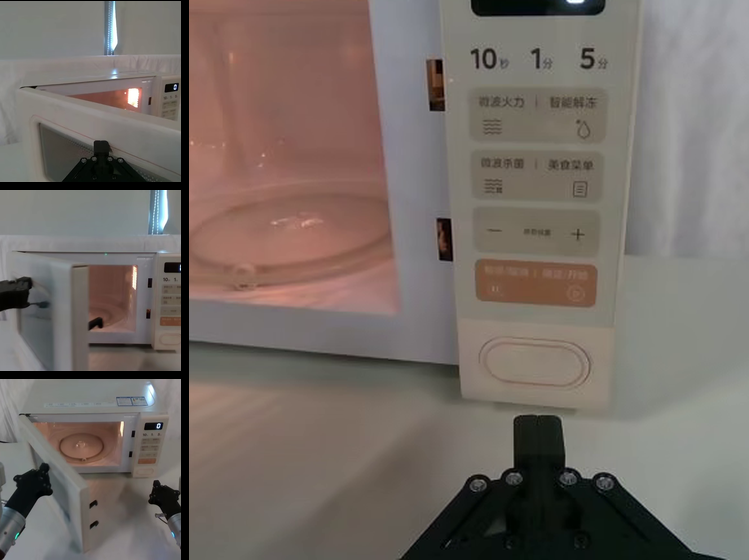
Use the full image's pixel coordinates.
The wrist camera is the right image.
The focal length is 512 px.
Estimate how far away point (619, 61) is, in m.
0.20
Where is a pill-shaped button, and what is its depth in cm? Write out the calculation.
Pixel: (537, 364)
Edges: (480, 358), (588, 366)
Span in pixels = sqrt((588 - 480)^2 + (366 - 358)^2) = 108 px
True span: about 5.6 cm
Depth = focal length * true span / span in pixels = 512 * 5.6 / 108 = 26.5 cm
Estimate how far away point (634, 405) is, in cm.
29.8
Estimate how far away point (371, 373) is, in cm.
32.3
